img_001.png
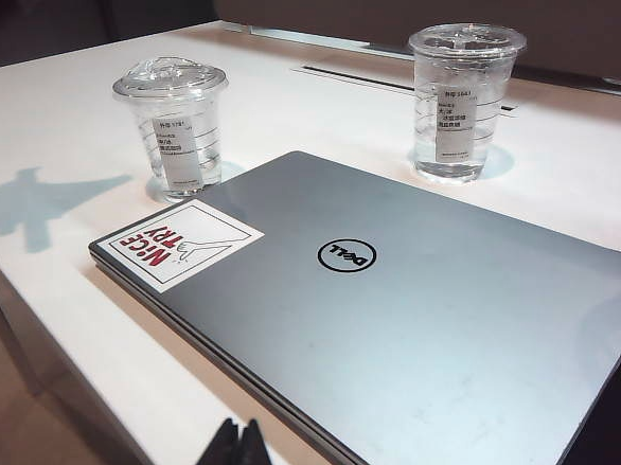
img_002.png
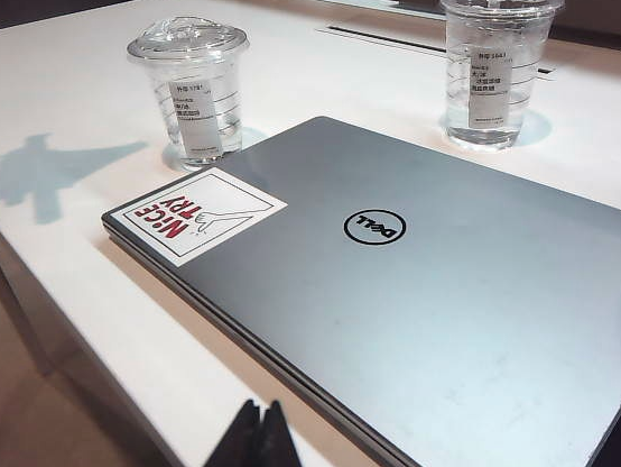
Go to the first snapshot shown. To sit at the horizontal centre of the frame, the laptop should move left.
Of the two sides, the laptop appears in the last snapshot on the right.
